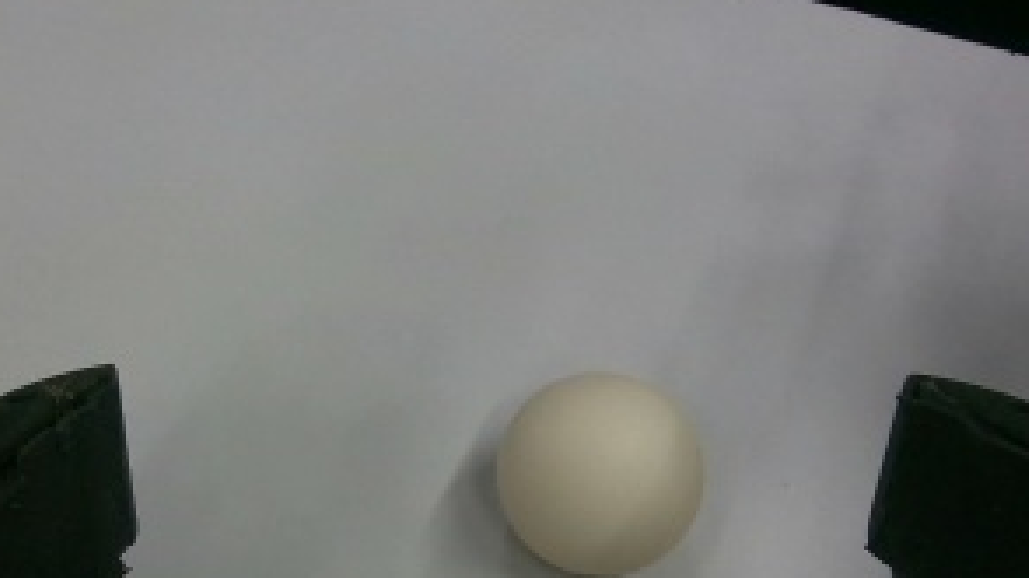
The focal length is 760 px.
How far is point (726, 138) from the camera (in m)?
0.245
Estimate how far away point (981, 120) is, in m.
0.255
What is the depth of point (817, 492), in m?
0.173
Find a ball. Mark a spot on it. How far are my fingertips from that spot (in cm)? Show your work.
Where the fingertips would meet: pixel (495, 422), depth ≈ 11.4 cm
Ball: pixel (600, 474), depth ≈ 13.3 cm
Forward = object depth - fingertip depth = 13.3 - 11.4 = 1.9 cm
Right of the fingertips ≈ 2.0 cm
Down from the fingertips ≈ 1.1 cm
Distance = sqrt(forward^2 + right^2 + down^2) = sqrt(1.9^2 + 2.0^2 + 1.1^2) = 3.0 cm
